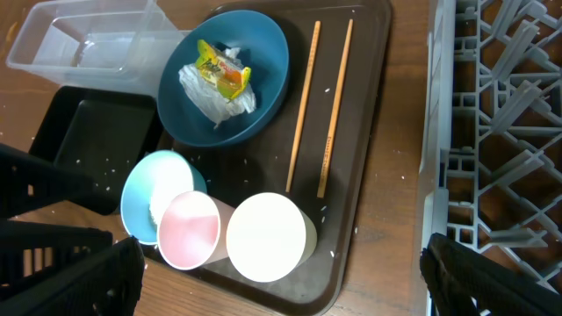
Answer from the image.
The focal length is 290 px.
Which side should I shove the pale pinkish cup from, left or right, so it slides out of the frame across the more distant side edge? Left
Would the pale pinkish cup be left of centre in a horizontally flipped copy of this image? No
